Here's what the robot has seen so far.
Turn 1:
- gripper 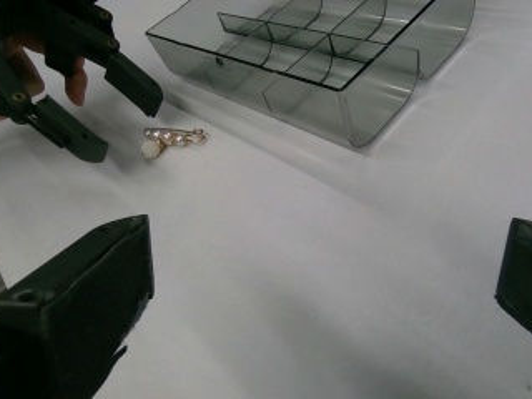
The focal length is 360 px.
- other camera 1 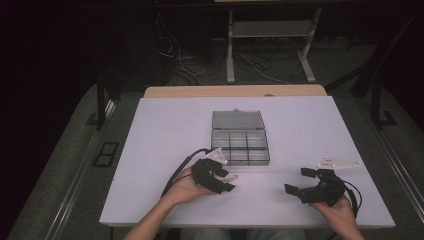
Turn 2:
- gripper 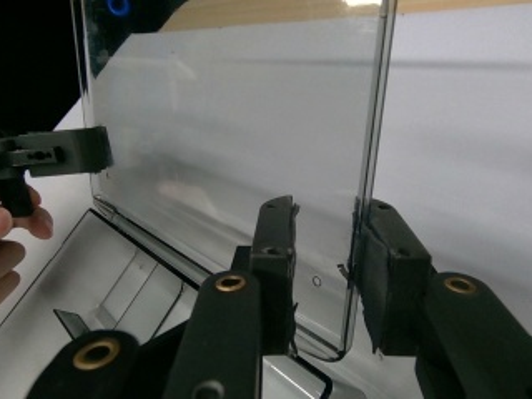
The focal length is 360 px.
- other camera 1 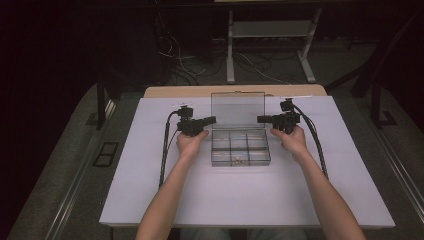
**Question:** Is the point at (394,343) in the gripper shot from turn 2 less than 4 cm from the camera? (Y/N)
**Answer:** N

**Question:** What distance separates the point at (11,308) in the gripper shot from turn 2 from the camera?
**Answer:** 29.8 cm

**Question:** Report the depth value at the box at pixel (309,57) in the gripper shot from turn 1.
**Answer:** 25.3 cm

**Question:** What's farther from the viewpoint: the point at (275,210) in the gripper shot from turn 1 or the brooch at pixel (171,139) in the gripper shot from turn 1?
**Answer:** the brooch at pixel (171,139) in the gripper shot from turn 1

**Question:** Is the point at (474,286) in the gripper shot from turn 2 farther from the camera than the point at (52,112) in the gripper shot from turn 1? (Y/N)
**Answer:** N

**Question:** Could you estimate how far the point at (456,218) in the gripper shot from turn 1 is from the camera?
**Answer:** 14.9 cm

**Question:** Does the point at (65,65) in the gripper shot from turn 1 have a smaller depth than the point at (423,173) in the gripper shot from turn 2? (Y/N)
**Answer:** N

